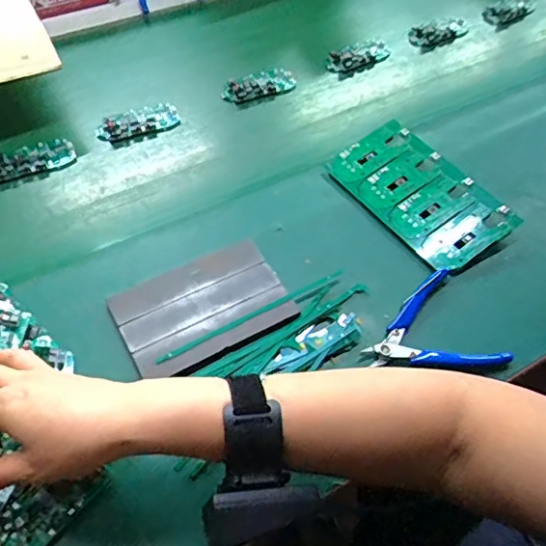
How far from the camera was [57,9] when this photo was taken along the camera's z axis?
781 mm

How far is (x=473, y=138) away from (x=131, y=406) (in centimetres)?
51.4

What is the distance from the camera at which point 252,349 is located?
469 millimetres

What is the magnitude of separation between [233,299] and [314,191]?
0.17 m

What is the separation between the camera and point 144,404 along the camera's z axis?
0.33 metres

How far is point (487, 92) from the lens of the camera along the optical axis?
28.38 inches

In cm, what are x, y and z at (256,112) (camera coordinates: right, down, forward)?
(-2.1, -20.2, 68.0)

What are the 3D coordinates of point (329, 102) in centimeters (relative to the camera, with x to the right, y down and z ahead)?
(7.3, -22.0, 70.0)

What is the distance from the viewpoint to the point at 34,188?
58.7 centimetres

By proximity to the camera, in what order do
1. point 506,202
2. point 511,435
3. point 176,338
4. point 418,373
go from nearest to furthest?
1. point 511,435
2. point 418,373
3. point 176,338
4. point 506,202

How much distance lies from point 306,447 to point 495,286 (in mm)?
291

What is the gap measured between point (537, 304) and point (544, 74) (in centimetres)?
38.9

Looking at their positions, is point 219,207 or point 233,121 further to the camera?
point 233,121

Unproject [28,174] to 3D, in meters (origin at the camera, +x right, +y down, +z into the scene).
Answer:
(-0.270, -0.109, 0.598)

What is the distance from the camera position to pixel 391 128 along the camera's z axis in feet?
2.03

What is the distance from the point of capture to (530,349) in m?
0.49

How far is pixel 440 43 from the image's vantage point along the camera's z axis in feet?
2.60

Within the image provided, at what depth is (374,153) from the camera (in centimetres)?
61.1

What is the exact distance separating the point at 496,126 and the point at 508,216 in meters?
0.17

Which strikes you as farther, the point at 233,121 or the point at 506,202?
the point at 233,121

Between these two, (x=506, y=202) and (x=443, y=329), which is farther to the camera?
(x=506, y=202)

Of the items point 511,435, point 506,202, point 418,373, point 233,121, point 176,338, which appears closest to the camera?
point 511,435

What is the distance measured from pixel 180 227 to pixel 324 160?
181 millimetres
